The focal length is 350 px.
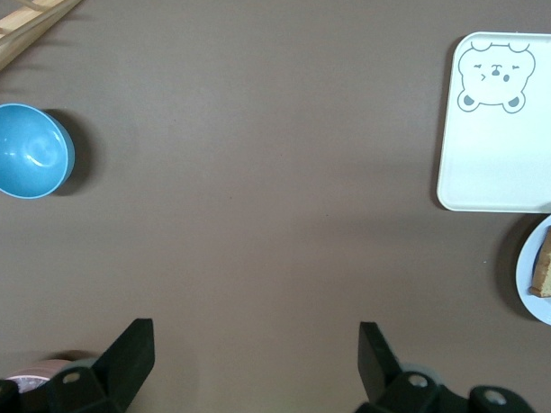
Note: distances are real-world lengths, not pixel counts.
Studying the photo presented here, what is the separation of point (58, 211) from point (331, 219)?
1.435 ft

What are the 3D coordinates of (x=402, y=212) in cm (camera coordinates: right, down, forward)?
(20.5, 1.0, 55.9)

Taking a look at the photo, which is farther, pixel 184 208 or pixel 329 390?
pixel 329 390

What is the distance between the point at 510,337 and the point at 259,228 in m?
0.479

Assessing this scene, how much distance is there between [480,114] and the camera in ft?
1.731

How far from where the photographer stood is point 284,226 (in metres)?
0.563

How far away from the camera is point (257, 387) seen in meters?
0.619

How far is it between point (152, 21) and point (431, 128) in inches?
17.49

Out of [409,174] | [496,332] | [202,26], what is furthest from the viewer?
[496,332]

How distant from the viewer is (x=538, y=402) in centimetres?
62.4

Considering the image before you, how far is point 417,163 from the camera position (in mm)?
544

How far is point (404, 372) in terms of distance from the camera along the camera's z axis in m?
0.112

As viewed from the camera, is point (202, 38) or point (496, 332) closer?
point (202, 38)

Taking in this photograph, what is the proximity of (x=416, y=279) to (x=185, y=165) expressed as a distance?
0.421m

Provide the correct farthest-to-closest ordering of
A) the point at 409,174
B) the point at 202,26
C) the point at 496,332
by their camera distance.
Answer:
the point at 496,332
the point at 409,174
the point at 202,26

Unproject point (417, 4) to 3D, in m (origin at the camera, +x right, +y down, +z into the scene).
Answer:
(0.205, -0.292, 0.500)

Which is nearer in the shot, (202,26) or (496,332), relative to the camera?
(202,26)

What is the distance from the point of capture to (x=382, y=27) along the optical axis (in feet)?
1.659

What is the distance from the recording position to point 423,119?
1.741 ft

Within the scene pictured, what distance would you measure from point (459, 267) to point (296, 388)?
353 mm

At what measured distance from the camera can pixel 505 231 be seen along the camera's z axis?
56.4cm

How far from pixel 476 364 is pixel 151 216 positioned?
61.9cm

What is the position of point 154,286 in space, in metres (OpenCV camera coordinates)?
(-0.202, 0.134, 0.583)
